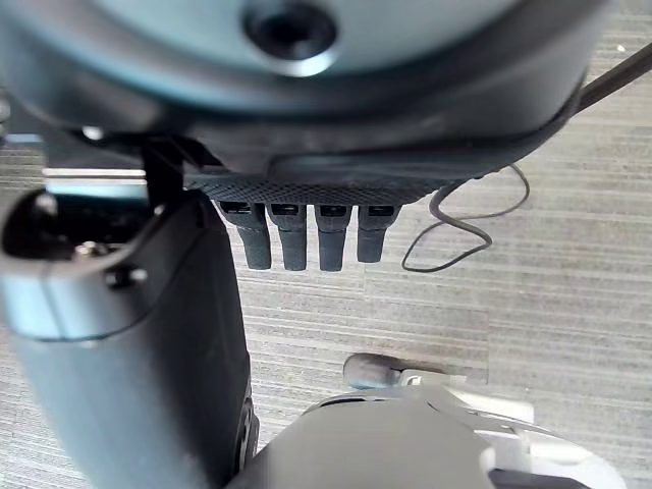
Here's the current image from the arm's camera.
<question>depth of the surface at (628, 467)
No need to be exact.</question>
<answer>21 in</answer>
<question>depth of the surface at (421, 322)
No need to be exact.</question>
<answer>24 in</answer>
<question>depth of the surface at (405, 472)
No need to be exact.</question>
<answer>3 in</answer>
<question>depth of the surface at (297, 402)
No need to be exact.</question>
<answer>25 in</answer>
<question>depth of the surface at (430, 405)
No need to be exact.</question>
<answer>4 in</answer>
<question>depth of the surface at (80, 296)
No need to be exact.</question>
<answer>2 in</answer>
